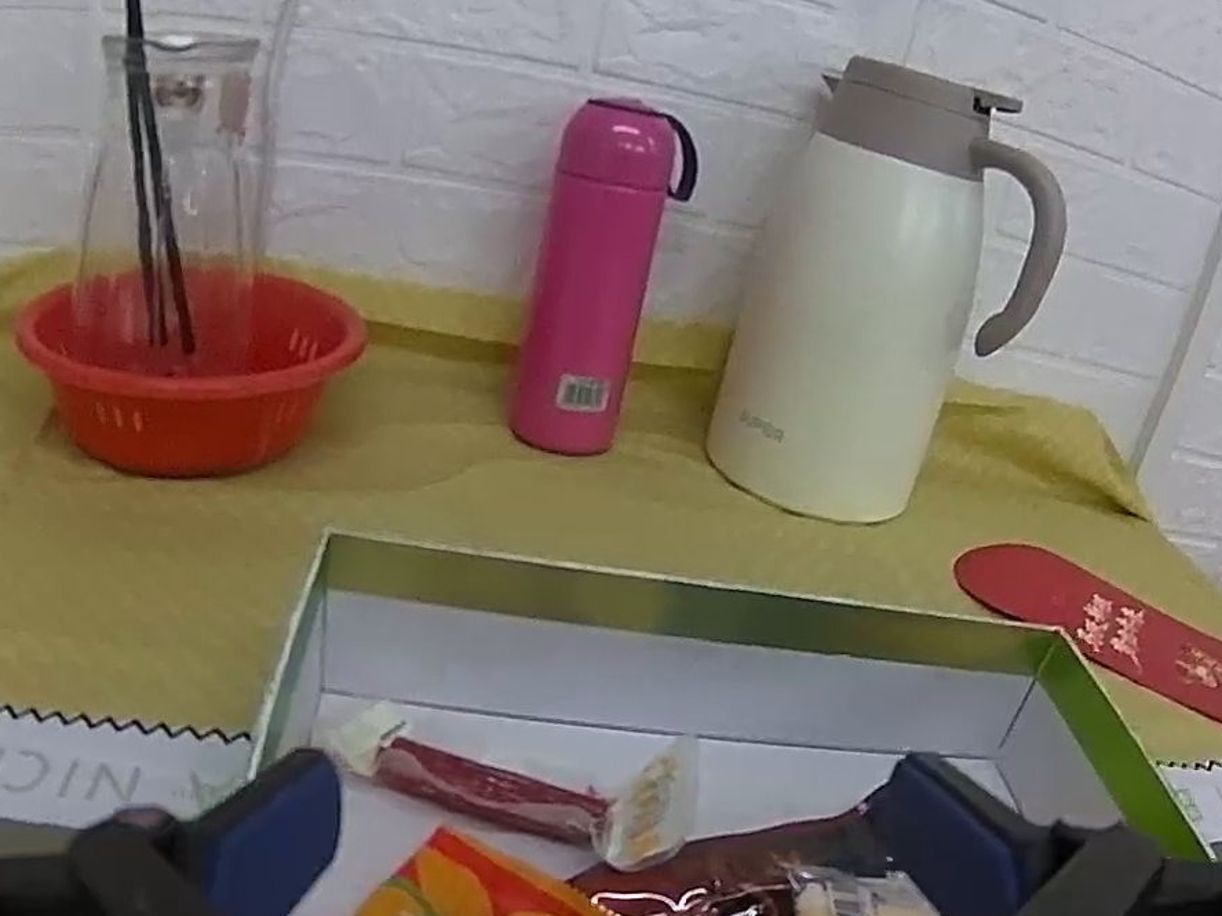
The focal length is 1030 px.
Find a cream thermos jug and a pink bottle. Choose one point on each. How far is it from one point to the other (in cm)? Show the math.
Cream thermos jug: pixel (854, 318), depth ≈ 54.1 cm
Pink bottle: pixel (609, 188), depth ≈ 52.5 cm
Difference in the image plane ≈ 14.8 cm
Depth difference = 54.1 − 52.5 = 1.6 cm
Total distance = √(difference in the image plane² + depth difference²) = √(14.8² + 1.6²) = 14.9 cm
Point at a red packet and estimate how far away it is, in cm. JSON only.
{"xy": [1214, 679], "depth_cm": 50.5}
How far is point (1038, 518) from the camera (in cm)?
65.5
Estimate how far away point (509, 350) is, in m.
0.62
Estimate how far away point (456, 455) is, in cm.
55.8
